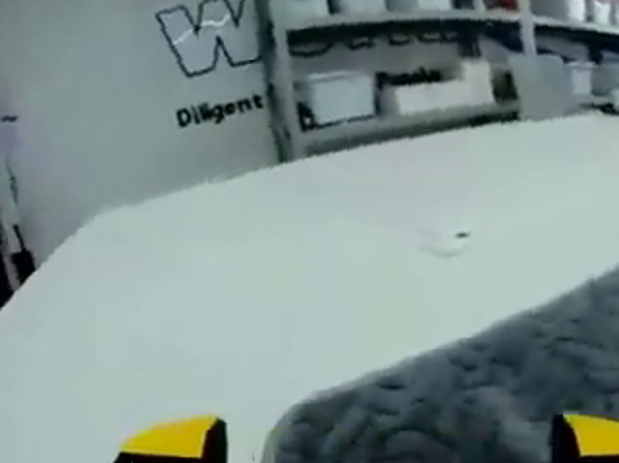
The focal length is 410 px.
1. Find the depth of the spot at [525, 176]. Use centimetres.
45.8 centimetres
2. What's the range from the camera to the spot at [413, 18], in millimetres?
1905 millimetres
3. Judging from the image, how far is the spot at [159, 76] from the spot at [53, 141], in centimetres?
75.6 centimetres
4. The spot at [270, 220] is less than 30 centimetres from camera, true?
No
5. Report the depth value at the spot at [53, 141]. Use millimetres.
2063 millimetres
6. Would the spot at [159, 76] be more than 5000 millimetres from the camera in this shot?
No
